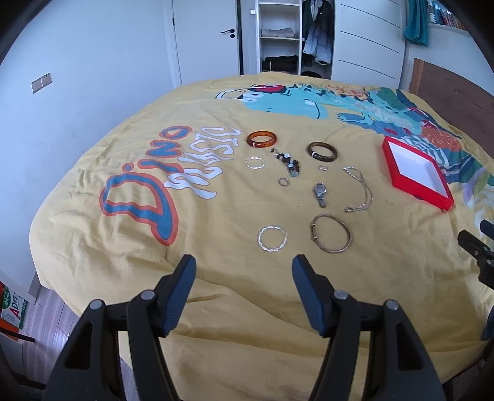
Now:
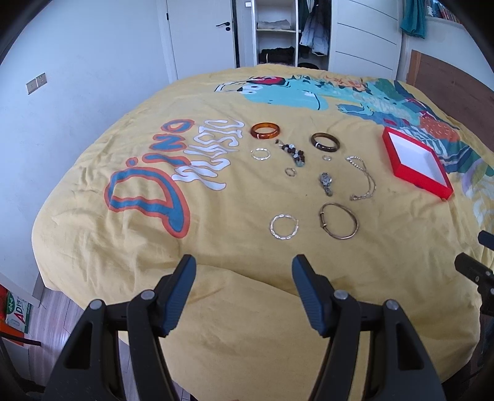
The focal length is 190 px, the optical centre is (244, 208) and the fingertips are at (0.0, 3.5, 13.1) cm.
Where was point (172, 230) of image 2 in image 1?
[159, 237]
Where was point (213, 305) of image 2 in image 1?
[205, 309]
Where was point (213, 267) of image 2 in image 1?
[197, 277]
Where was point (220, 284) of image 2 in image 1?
[209, 291]
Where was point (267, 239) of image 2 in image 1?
[254, 251]
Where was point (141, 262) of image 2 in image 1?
[128, 266]
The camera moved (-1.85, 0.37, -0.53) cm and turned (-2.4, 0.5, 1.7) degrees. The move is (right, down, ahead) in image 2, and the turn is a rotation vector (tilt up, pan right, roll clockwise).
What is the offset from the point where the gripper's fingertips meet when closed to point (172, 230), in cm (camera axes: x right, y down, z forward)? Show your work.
In image 1: (159, 237)
Lens distortion: too large to triangulate
Depth ≈ 26.2 cm
Right of the camera ≈ -10.6 cm
Down from the camera ≈ 3.3 cm
Offset = (right, down, depth) - fingertips = (-10.6, 3.3, 26.2) - (0.0, 3.5, 13.1) = (-10.6, -0.2, 13.1) cm
Would the fingertips close on that exact spot? no
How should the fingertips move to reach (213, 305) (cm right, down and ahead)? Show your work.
In image 1: (205, 309)
Lens distortion: too large to triangulate
Depth ≈ 17.8 cm
Right of the camera ≈ -3.2 cm
Down from the camera ≈ 10.2 cm
Offset = (right, down, depth) - fingertips = (-3.2, 10.2, 17.8) - (0.0, 3.5, 13.1) = (-3.2, 6.7, 4.7) cm
Would the fingertips close on that exact spot? no
